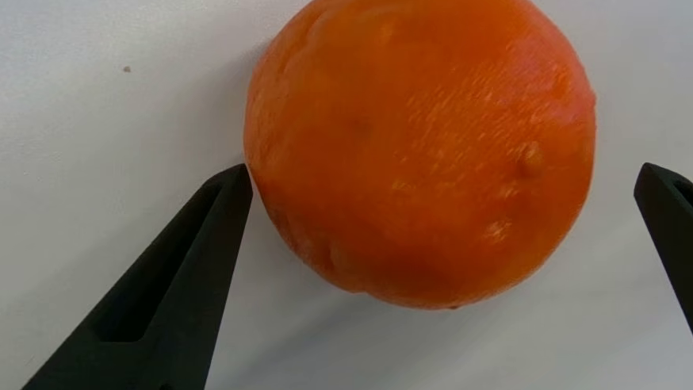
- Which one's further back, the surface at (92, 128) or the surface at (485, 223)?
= surface at (92, 128)
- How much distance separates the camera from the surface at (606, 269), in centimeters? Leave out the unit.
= 18.7
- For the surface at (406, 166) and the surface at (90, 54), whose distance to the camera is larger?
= surface at (90, 54)
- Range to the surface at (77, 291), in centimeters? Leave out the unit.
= 15.0
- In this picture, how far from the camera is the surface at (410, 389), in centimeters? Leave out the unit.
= 18.2
